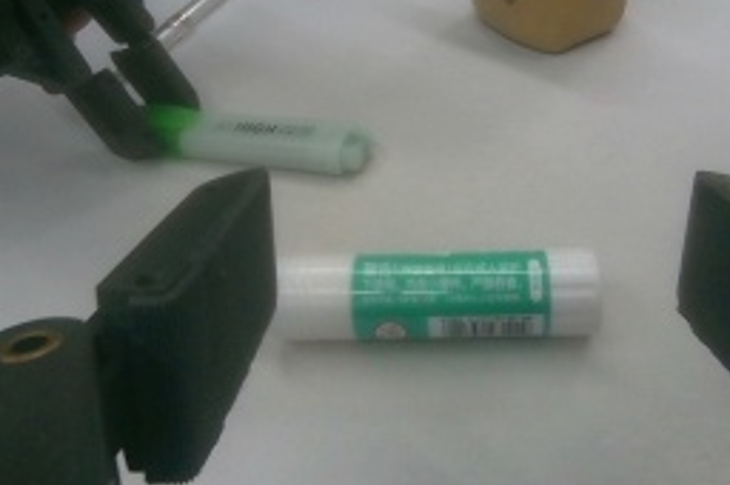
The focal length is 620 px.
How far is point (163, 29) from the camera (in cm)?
36.0
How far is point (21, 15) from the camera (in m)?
0.223
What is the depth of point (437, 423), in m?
0.174
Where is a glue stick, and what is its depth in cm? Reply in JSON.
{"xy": [440, 295], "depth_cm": 17.8}
